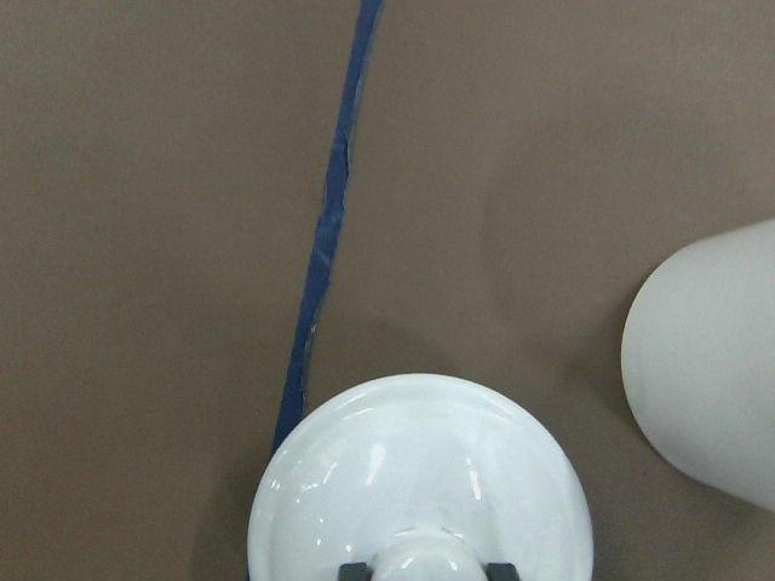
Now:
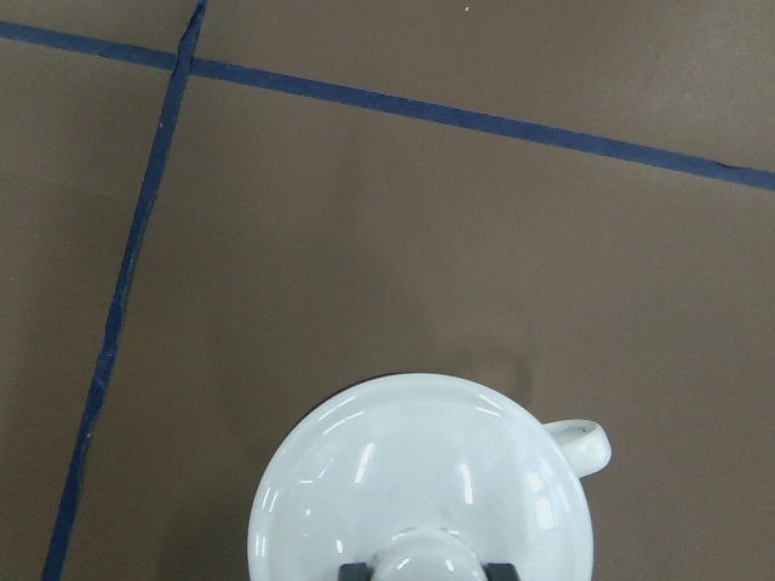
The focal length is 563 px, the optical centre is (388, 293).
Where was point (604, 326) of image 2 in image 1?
out of view
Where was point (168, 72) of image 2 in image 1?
out of view
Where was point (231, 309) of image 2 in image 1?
[498, 155]
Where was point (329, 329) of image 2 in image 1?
[628, 181]
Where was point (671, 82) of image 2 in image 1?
out of view
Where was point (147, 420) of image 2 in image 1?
[393, 306]
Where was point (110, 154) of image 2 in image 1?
out of view
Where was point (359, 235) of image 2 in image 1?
[655, 59]
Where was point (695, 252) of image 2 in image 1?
out of view
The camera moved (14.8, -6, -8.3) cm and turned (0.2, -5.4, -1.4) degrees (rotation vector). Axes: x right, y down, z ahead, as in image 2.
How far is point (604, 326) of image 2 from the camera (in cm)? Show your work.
In image 1: out of view, so can't triangulate
Depth by eye ≈ 29.3 cm
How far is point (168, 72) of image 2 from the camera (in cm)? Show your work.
In image 1: out of view, so can't triangulate
Depth by eye ≈ 30.9 cm
